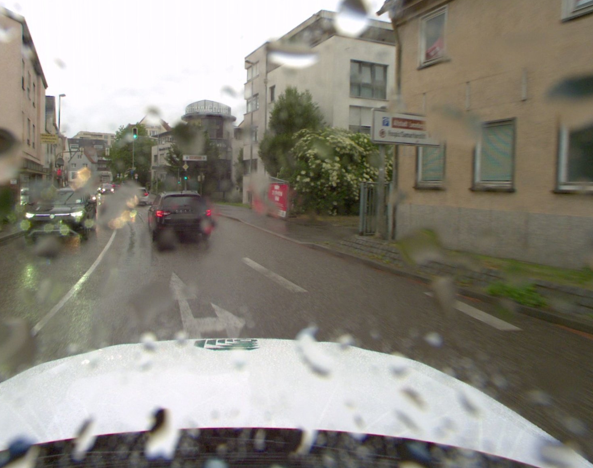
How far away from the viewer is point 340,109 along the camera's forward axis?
2490 cm

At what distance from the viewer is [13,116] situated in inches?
615

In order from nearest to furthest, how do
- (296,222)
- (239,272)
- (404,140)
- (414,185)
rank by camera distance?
(239,272) < (404,140) < (414,185) < (296,222)

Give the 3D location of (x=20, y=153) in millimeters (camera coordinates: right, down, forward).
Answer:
(-12921, -3619, 15908)

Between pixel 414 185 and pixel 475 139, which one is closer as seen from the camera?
pixel 475 139

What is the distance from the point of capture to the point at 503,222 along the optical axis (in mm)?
9415

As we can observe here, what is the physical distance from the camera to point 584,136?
8.97m

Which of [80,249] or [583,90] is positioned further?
[80,249]

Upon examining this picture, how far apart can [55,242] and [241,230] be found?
6272 millimetres

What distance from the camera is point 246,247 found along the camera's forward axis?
1045 centimetres

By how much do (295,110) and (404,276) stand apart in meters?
18.0

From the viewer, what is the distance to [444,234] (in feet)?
34.8

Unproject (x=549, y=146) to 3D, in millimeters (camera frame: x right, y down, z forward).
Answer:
(4755, -1731, 8509)

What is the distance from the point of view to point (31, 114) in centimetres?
2091

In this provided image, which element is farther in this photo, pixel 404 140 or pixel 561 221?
pixel 404 140

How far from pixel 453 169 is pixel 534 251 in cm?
249

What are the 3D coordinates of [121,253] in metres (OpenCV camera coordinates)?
(-4.38, 0.51, 9.18)

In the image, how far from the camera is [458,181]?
10212mm

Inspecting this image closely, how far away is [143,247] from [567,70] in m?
9.96

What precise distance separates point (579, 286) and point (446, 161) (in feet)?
17.9

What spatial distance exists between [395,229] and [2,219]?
15676 millimetres

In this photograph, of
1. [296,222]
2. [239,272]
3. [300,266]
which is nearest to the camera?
[239,272]

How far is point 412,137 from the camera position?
31.3ft
